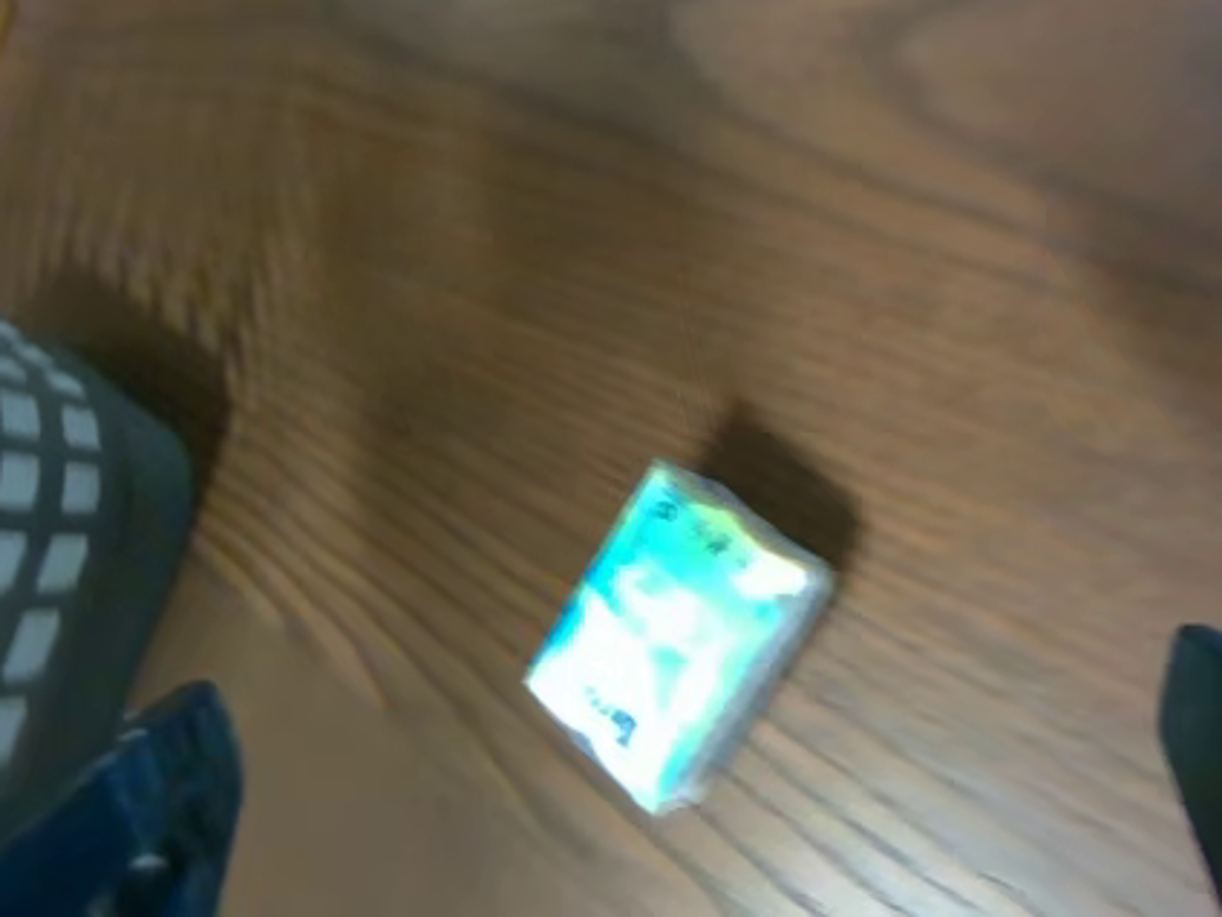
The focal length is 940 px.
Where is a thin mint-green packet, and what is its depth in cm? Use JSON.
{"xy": [698, 595], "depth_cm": 23.0}
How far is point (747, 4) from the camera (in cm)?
29.7
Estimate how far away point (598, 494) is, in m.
0.293
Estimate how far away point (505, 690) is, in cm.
29.7
